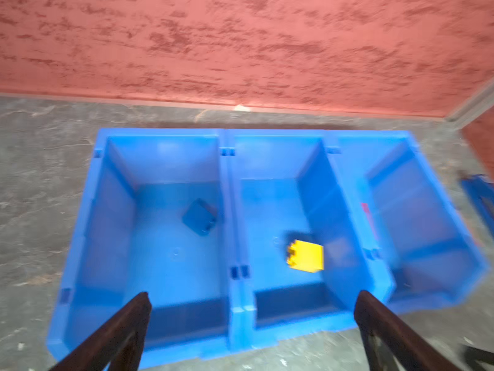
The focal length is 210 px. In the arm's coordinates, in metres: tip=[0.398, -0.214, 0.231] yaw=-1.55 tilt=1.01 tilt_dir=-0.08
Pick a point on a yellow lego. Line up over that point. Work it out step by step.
Yellow lego: pixel (304, 253)
Spot straight below the gripper: (230, 311)
Error right in the image ≈ 0.110 m
Error up in the image ≈ 0.070 m
Image right, in the arm's axes = (cos(yaw), sin(yaw)) = (cos(-1.55), sin(-1.55)) = (0.021, -1.000)
Image up, in the arm's axes = (-sin(yaw), cos(yaw)) = (1.000, 0.021)
Move = error right · image right + error up · image up = 0.110 · (0.021, -1.000) + 0.070 · (1.000, 0.021) = (0.072, -0.109) m
New position = tip + move = (0.398, -0.214) + (0.072, -0.109) = (0.470, -0.323) m
Distance to move = √(0.072² + (-0.109)²) = 0.131 m
Already lined up (within 0.02 m)? 0.131 ≥ 0.02, so no
